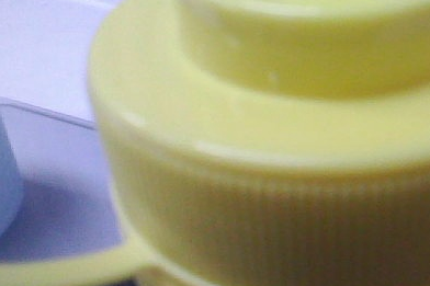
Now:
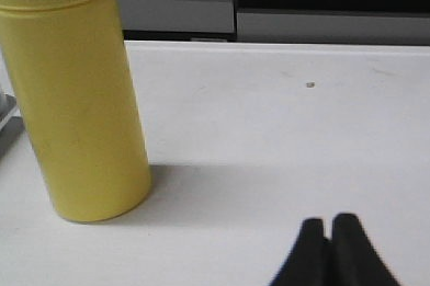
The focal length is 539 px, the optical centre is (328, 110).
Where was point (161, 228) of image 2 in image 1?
out of view
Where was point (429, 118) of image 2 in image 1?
out of view
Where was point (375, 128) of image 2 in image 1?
out of view
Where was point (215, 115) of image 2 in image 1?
out of view
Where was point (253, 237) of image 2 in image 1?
out of view
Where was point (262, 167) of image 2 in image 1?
out of view
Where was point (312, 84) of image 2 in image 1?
out of view
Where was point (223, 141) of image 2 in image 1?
out of view
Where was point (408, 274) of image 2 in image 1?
out of view
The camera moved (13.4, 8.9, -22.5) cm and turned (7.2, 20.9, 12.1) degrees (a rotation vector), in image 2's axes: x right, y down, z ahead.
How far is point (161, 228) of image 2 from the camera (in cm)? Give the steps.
Same point in image 1: out of view, so can't triangulate
Depth: about 33.9 cm
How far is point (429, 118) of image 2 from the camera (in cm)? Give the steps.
Same point in image 1: out of view, so can't triangulate
Depth: about 45.9 cm
